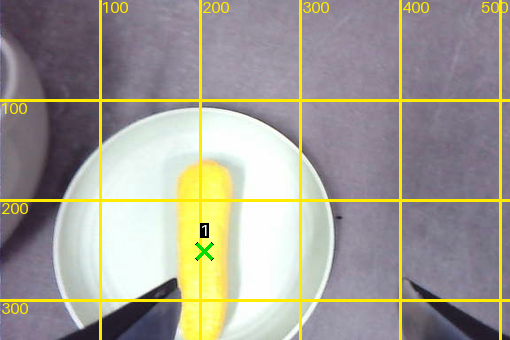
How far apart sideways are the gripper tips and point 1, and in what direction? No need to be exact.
0.06 metres to the left

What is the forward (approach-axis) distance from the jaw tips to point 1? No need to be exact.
about 0.13 metres

